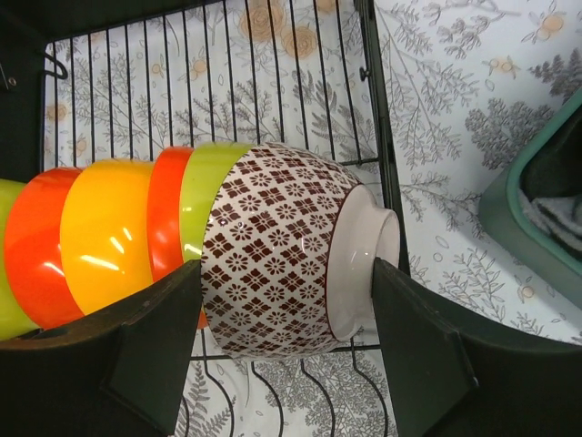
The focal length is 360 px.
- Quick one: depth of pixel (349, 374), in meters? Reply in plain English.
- The distance between the lens and pixel (349, 374) is 0.258m.
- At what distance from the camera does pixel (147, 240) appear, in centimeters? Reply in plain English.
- The distance from the camera to pixel (147, 240) is 17.2cm.
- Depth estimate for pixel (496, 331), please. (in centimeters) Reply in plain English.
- Pixel (496, 331) has a depth from the camera of 7.6cm.
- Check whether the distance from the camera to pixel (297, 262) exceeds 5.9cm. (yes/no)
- yes
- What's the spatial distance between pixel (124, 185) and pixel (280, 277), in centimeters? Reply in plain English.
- The vector from pixel (124, 185) to pixel (280, 277) has a length of 10.9cm.
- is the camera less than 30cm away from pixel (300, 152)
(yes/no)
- yes
